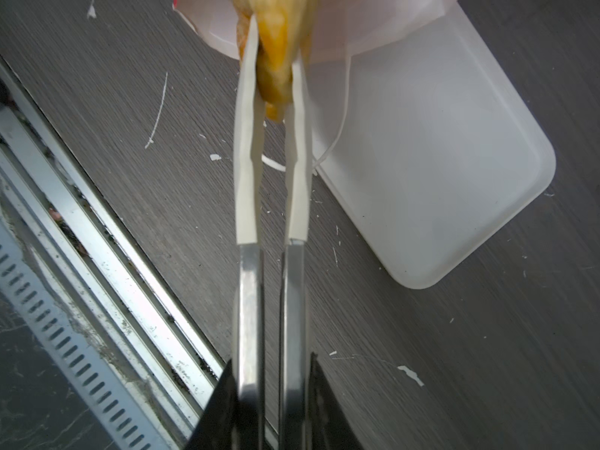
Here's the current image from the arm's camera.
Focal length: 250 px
In the actual world, the spot at <389, 116> is how far from the spot at <534, 159>? Answer in metres. A rough figure will do. Number only. 0.17
So how far away from us is the spot at <125, 386> in this picture? Answer in metres. A rough figure will do. Number only. 0.24
Please report the distance between the lens and the spot at <69, 426>. Answer in metres. A rough figure will do. Number only. 0.23
Estimate the camera's range to the spot at <203, 292>. Answer in metres. A rough figure will do. Number only. 0.26
How far back from the lens is the spot at <534, 159>? Answer in metres. A rough figure will do. Number only. 0.31
Measure the straight-line distance from the spot at <203, 292> to the spot at <88, 94>. Answer in metres. A rough figure will do. Number only. 0.23
